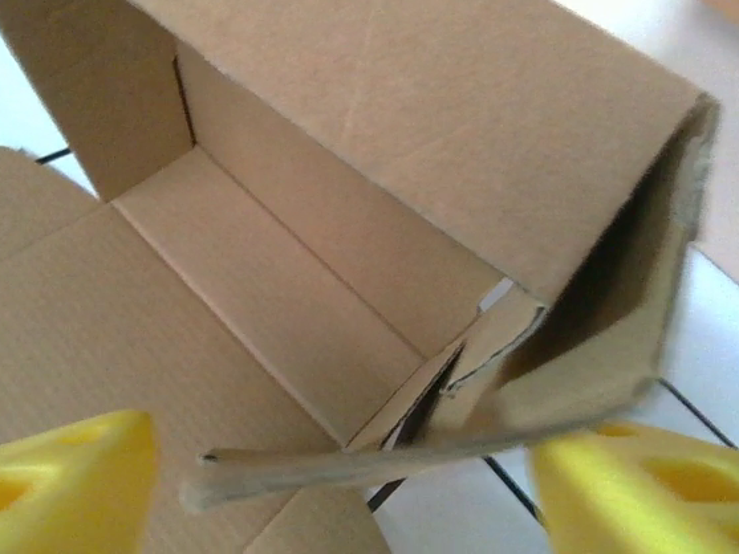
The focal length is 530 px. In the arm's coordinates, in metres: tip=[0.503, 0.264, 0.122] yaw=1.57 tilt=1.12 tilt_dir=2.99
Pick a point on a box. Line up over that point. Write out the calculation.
Box: pixel (407, 90)
Where the gripper would land: (252, 524)
Offset right in the picture ≈ -0.001 m
Offset up in the picture ≈ 0.036 m
Picture right, in the arm's axes = (cos(yaw), sin(yaw)) = (cos(1.57), sin(1.57)) = (0.001, 1.000)
Picture up, in the arm's axes = (-sin(yaw), cos(yaw)) = (-1.000, 0.001)
Move = offset right × picture right + offset up × picture up = -0.001 × (0.001, 1.000) + 0.036 × (-1.000, 0.001) = (-0.036, -0.001) m
Goal = tip + move = (0.503, 0.264) + (-0.036, -0.001) = (0.467, 0.263) m
Distance to move = √((-0.036)² + (-0.001)²) = 0.036 m
Lined up already (within 0.02 m)? 0.036 ≥ 0.02, so no
